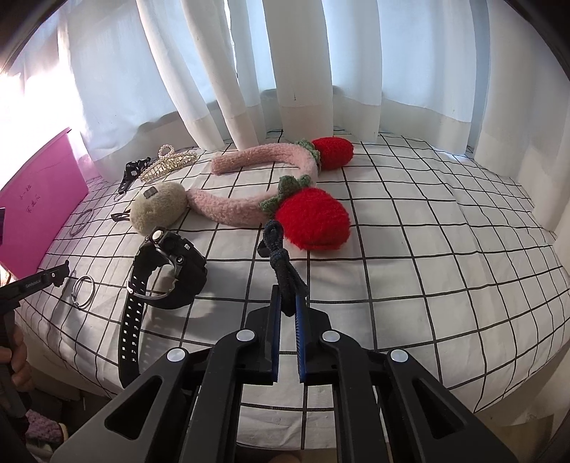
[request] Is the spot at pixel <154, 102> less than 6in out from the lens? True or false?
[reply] false
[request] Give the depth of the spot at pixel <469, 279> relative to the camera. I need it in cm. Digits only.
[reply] 14.4
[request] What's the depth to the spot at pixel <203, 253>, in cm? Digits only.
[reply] 20.1
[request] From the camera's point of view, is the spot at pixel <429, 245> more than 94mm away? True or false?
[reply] true
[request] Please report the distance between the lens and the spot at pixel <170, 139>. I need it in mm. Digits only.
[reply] 393
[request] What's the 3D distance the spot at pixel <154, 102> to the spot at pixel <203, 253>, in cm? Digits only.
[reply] 38.7
